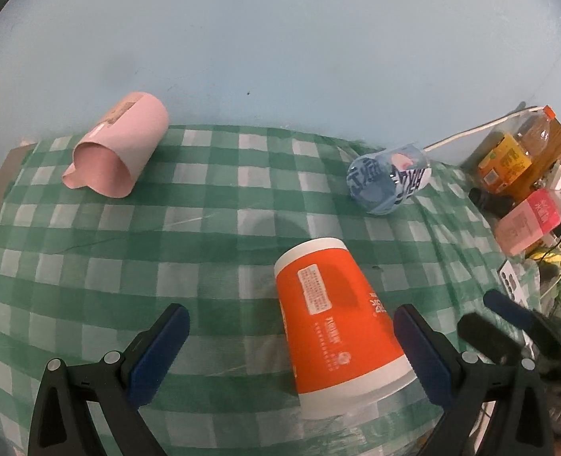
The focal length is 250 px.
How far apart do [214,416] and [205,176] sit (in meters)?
0.224

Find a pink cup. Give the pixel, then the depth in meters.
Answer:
[120, 152], 0.164 meters

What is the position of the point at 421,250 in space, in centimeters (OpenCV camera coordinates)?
(17.4, 2.7, 26.6)

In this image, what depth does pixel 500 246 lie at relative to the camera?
0.319 meters

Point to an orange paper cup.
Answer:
(332,316)

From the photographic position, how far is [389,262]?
24.5cm

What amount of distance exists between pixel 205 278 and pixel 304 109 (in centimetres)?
24.6

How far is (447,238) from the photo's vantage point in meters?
0.288

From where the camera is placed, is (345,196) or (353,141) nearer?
(345,196)

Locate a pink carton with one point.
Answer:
(530, 219)

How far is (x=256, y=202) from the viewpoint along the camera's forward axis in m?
0.245

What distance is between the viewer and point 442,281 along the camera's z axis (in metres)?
0.248

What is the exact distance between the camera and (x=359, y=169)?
0.253 metres

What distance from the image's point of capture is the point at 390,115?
315 millimetres

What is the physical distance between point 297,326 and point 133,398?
0.102 m

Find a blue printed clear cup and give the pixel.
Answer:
(387, 180)

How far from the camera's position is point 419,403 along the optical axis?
0.537ft

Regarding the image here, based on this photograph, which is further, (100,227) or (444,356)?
(100,227)

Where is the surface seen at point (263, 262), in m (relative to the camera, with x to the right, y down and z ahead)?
(-0.015, 0.030, 0.212)

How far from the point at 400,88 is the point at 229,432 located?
1.401ft
